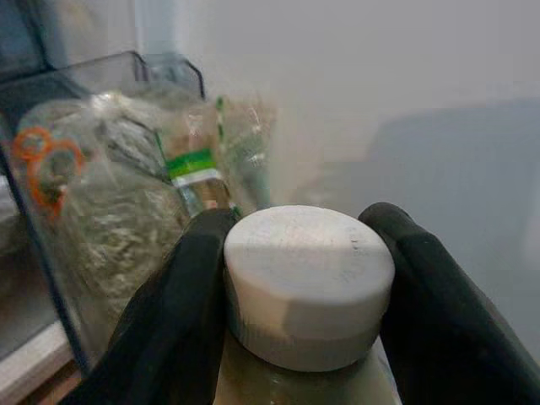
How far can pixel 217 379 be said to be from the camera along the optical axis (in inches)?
2.97

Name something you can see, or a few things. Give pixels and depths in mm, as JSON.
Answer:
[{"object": "broad white cap", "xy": [307, 282], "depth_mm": 66}]

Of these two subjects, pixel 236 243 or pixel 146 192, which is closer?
pixel 236 243

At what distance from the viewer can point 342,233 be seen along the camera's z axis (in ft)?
0.268

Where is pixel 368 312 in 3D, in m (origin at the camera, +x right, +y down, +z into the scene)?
(0.019, 0.022, 0.066)

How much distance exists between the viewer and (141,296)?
0.065 meters

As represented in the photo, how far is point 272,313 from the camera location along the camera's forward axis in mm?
65

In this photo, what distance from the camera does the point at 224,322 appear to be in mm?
76

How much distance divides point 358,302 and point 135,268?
0.109 meters

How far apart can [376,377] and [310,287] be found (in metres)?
0.030

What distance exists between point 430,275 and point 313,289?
2.2 centimetres

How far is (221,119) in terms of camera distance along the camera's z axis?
174 millimetres

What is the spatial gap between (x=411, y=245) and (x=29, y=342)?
1.629 ft

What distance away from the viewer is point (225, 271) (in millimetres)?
72

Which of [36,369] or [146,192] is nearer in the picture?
[146,192]

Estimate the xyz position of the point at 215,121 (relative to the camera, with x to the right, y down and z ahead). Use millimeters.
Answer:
(-27, -38, 173)

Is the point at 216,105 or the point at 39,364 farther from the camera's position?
the point at 39,364

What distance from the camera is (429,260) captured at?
0.221ft
